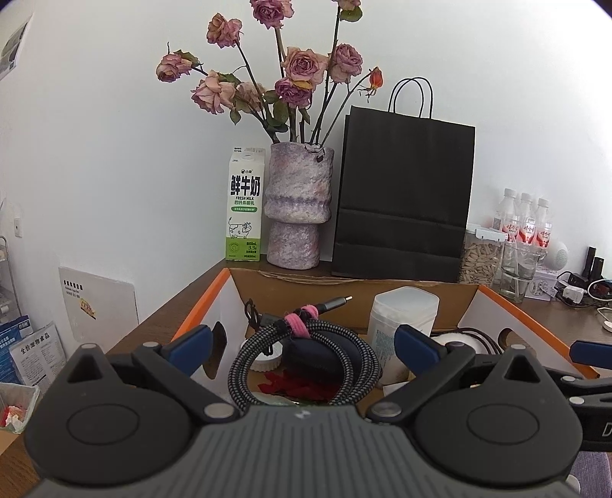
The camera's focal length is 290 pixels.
Is pixel [392, 47] less than 1000 millimeters out from the lens? Write 1 for yes and 0 for no.
=> 1
depth of pixel [290, 234]
=> 554 millimeters
Pixel [392, 47] from pixel [396, 407], distance?
=> 726 millimeters
